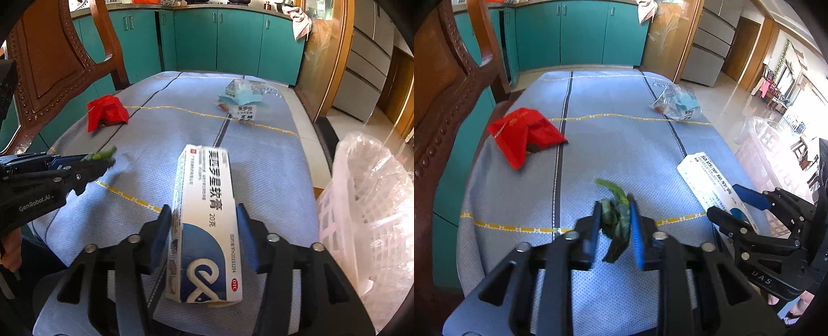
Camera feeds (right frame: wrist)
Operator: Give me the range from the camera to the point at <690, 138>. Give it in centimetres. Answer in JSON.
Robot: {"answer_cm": 21.5}
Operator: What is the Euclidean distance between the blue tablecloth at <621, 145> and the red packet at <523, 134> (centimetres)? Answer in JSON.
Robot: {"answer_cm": 11.2}
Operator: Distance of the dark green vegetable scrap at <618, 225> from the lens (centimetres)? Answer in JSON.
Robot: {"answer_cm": 10.4}
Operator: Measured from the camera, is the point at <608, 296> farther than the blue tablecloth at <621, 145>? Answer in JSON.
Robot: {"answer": false}
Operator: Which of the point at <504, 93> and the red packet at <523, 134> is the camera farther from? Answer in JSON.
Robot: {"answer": "point at <504, 93>"}
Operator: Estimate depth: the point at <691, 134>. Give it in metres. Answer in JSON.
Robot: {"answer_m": 0.220}
